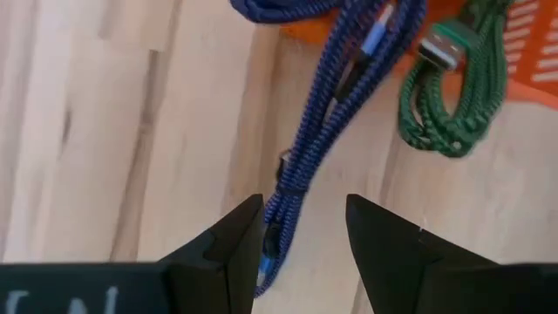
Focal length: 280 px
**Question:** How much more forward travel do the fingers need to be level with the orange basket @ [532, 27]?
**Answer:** 0.067 metres

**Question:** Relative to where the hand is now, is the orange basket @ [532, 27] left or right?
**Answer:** right

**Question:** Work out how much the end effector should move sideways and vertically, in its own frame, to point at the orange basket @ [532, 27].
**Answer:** right by 0.123 metres, then up by 0.071 metres

